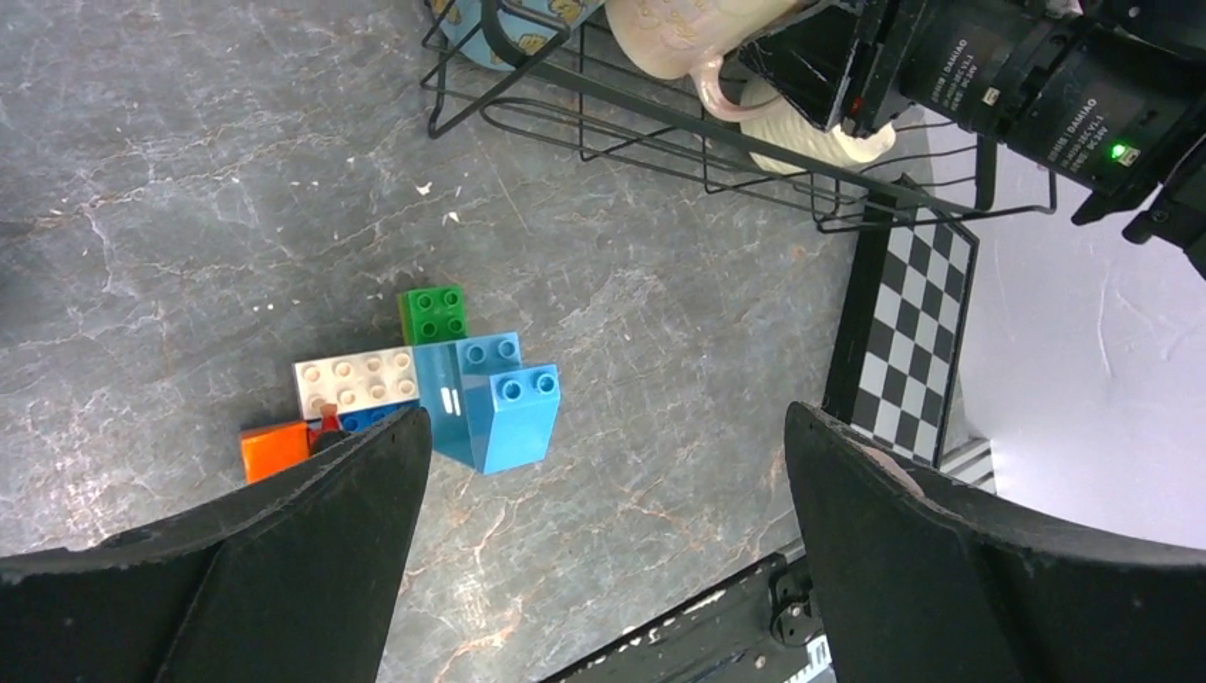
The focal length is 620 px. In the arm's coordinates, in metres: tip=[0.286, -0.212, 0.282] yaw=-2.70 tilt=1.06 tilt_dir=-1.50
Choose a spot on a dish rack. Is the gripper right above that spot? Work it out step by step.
Dish rack: at (579, 117)
Where the gripper would land: (370, 400)
Offset right in the picture ~ 0.132 m
Offset up in the picture ~ 0.197 m
Picture right, in the arm's axes = (cos(yaw), sin(yaw)) = (cos(-2.70), sin(-2.70)) = (-0.904, -0.427)
Picture up, in the arm's axes = (-sin(yaw), cos(yaw)) = (0.427, -0.904)
Move = offset right * picture right + offset up * picture up = 0.132 * (-0.904, -0.427) + 0.197 * (0.427, -0.904) = (-0.035, -0.234) m
Target = tip + move = (0.286, -0.212) + (-0.035, -0.234) = (0.251, -0.446) m
Length of the move = sqrt((-0.035)**2 + (-0.234)**2) = 0.237 m
Lined up (within 0.02 m)? 0.237 >= 0.02, so no
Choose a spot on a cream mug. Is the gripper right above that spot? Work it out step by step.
Cream mug: at (676, 34)
Where the gripper would land: (370, 400)
Offset right in the picture ~ 0.146 m
Offset up in the picture ~ 0.217 m
Picture right, in the arm's axes = (cos(yaw), sin(yaw)) = (cos(-2.70), sin(-2.70)) = (-0.904, -0.427)
Picture up, in the arm's axes = (-sin(yaw), cos(yaw)) = (0.427, -0.904)
Move = offset right * picture right + offset up * picture up = 0.146 * (-0.904, -0.427) + 0.217 * (0.427, -0.904) = (-0.039, -0.259) m
Target = tip + move = (0.286, -0.212) + (-0.039, -0.259) = (0.247, -0.471) m
Length of the move = sqrt((-0.039)**2 + (-0.259)**2) = 0.262 m
Lined up (within 0.02 m)? 0.262 >= 0.02, so no
